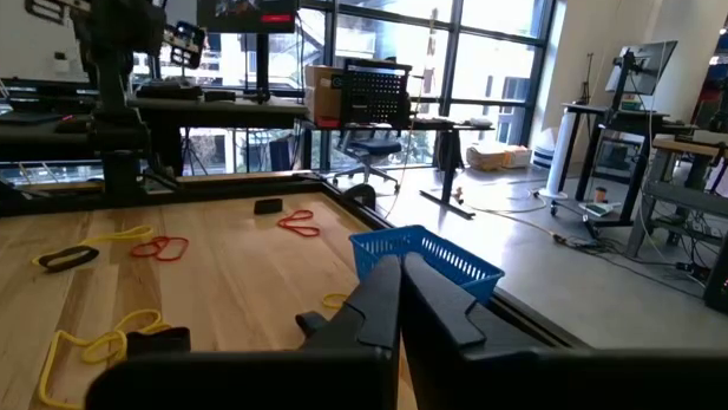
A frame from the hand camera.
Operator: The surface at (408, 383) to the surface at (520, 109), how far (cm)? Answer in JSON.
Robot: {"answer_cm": 480.3}
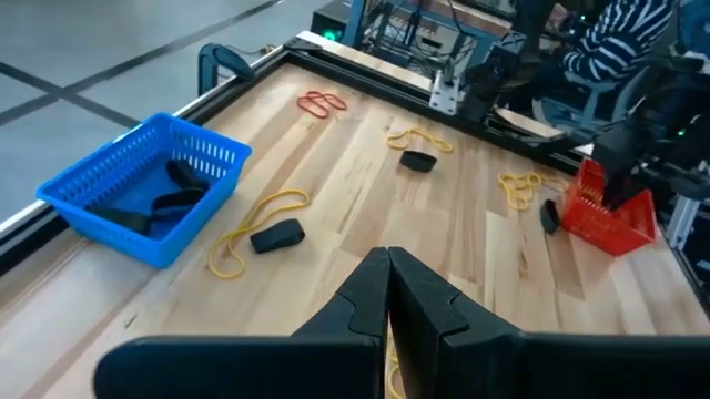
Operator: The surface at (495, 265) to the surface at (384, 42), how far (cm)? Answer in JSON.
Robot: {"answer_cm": 244.5}
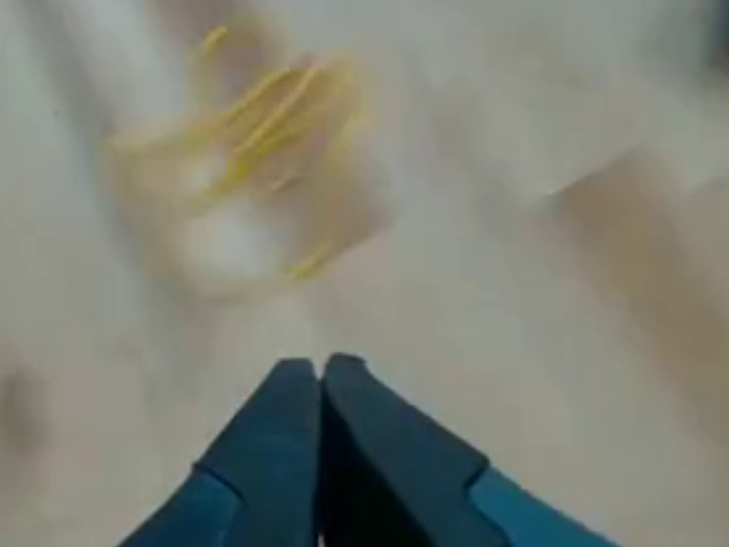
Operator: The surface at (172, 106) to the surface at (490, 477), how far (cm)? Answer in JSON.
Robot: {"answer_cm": 27.9}
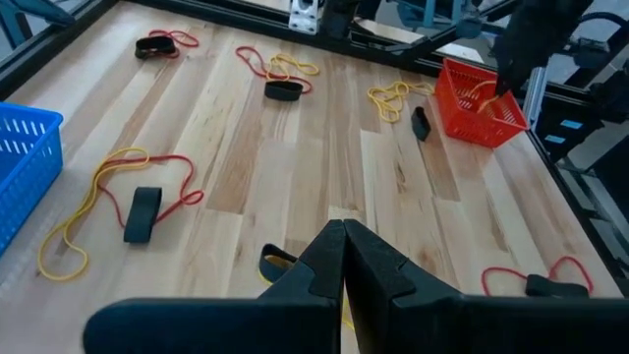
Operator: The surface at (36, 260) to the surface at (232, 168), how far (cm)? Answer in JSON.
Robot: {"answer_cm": 18.2}
